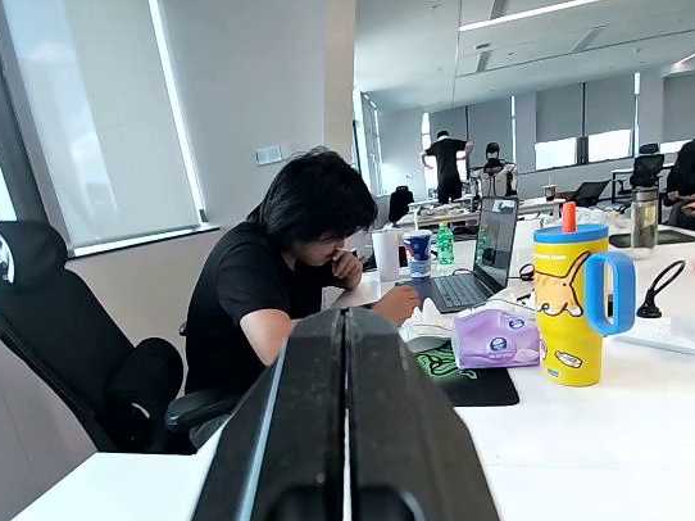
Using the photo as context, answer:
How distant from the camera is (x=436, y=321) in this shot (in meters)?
0.739

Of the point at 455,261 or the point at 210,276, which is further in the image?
the point at 455,261

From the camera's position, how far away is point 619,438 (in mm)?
403

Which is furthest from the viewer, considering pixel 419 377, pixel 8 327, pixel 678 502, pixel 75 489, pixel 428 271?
pixel 428 271

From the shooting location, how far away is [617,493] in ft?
1.085

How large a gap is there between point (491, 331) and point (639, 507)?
29.5 cm

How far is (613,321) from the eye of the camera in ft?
1.498

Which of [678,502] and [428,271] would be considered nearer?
[678,502]

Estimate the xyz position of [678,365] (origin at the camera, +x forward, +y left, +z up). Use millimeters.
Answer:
(532, -456, -144)

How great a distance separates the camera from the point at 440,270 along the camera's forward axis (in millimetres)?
1297

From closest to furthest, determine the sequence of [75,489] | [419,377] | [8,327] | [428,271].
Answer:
1. [419,377]
2. [75,489]
3. [8,327]
4. [428,271]

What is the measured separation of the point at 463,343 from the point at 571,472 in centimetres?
24.4

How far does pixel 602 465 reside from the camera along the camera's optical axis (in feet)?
1.206

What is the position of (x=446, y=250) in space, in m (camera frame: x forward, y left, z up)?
(1.383, -0.351, 0.031)

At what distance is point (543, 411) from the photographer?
0.468m

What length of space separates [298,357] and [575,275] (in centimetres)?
50.2

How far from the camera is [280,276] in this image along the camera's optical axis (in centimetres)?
87.5

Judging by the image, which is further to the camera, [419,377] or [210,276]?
[210,276]

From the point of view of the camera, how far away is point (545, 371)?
21.32 inches

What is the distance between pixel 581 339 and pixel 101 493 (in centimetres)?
60.7

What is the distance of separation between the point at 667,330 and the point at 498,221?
1.572 feet

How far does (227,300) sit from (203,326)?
11.8 cm

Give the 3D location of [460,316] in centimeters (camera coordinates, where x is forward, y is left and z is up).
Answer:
(65.5, -19.2, -9.6)
